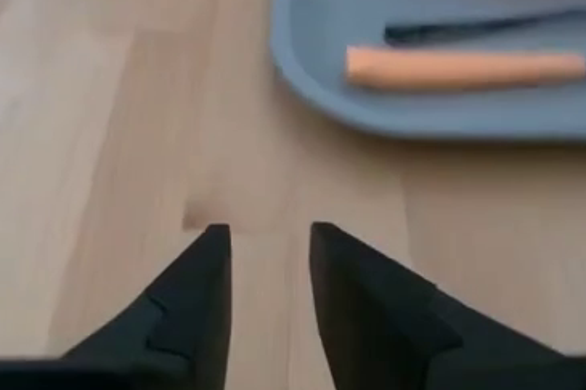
The side offset from the fingertips to the tray at (328, 65) works out to 4.2 cm right.
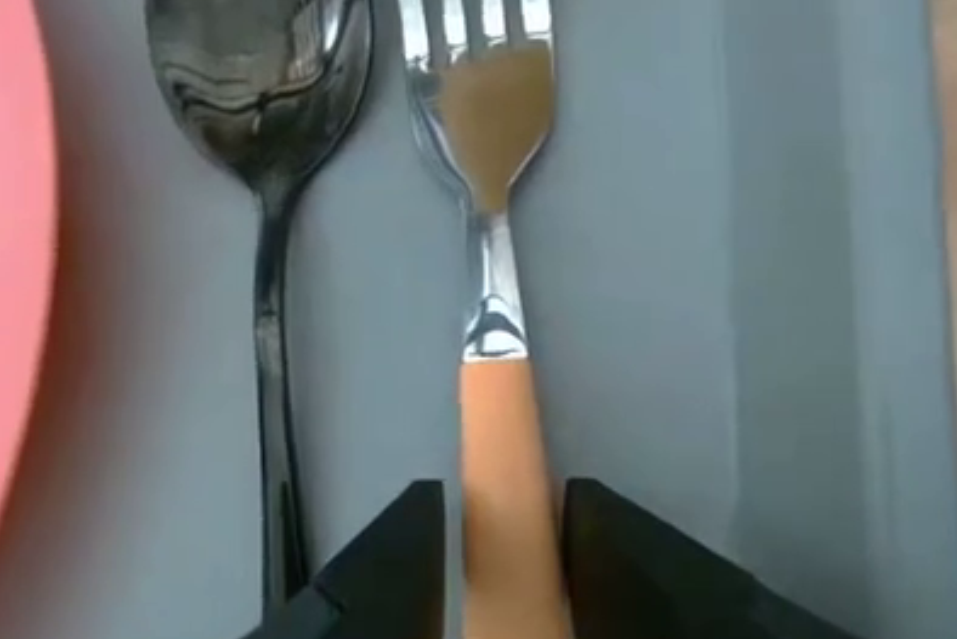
The side offset from the fingertips to the dark spoon at (261, 83) works out to 4.0 cm left.
